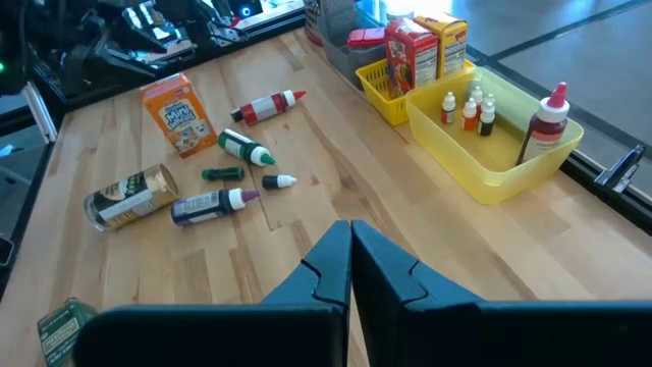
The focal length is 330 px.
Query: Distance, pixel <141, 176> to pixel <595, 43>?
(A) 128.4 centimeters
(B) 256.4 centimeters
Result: (B) 256.4 centimeters
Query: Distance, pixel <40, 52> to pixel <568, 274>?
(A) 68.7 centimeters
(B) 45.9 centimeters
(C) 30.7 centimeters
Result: (A) 68.7 centimeters
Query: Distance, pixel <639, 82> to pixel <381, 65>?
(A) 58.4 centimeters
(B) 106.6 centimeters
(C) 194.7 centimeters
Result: (C) 194.7 centimeters
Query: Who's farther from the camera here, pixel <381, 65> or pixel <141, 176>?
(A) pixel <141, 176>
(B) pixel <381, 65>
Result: (B) pixel <381, 65>
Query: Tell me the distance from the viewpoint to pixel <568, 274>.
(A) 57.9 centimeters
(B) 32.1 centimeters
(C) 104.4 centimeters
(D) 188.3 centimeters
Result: (B) 32.1 centimeters
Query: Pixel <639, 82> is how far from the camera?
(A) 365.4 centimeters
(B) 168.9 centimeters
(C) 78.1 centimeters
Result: (B) 168.9 centimeters
